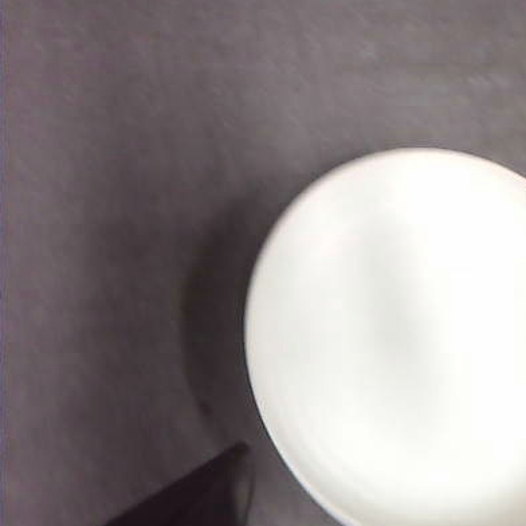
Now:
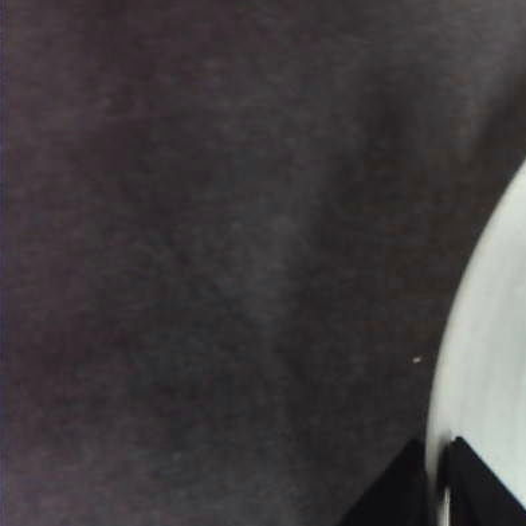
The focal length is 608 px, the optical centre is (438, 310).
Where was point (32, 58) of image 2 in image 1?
[84, 192]
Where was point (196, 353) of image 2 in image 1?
[145, 312]
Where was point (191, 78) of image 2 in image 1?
[152, 202]
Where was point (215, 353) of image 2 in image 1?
[154, 312]
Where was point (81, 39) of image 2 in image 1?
[106, 186]
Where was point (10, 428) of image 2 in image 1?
[52, 344]
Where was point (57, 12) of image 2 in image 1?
[96, 176]
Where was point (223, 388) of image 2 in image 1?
[157, 328]
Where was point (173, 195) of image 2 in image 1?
[141, 246]
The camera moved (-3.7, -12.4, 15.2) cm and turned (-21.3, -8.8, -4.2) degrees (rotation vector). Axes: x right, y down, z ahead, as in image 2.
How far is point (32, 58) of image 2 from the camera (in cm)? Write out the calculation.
Same point in image 1: (84, 192)
Lens distortion: small
Without the rotation = (84, 192) rotated by (21.3, 8.8, 4.2) degrees = (174, -79)
Parallax in x = 174 − 32 = 142 px
Pixels from centre = 174 − 438 = -264 px
Depth = (focal length × move right − pixels from centre × move ahead) / parallax = (608 × (-3.7) − (-264) × 15.2) / 142 = (-2249.6 − (-4012.8)) / 142 = 1763.2 / 142 = 12.4 cm
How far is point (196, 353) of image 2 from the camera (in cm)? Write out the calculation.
Same point in image 1: (145, 312)
Lens distortion: small
Without the rotation = (145, 312) rotated by (21.3, 8.8, 4.2) degrees = (246, 63)
Parallax in y = 63 − 353 = -290 px
Pixels from centre = 63 − 310 = -247 px
Depth = (focal length × move down − pixels from centre × move ahead) / parallax = (608 × (-12.4) − (-247) × 15.2) / (-290) = (-7539.2 − (-3754.4)) / (-290) = -3784.8 / (-290) = 13.1 cm
